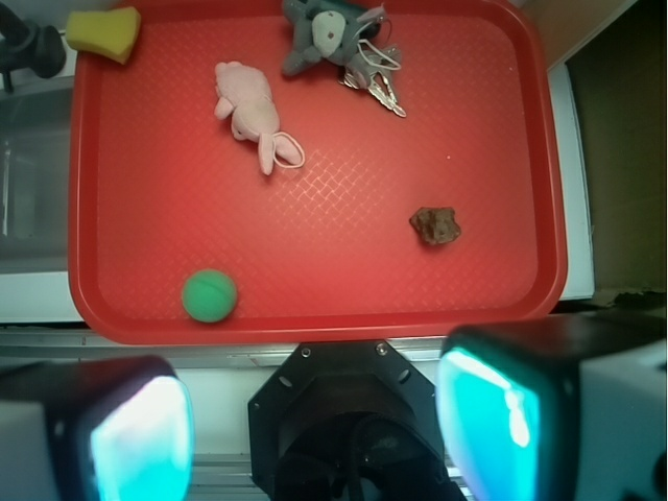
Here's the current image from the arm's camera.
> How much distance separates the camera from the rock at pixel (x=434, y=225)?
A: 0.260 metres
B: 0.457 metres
A
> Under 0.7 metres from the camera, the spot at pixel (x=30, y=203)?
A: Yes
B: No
A
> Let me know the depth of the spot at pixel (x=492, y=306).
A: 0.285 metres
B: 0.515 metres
A
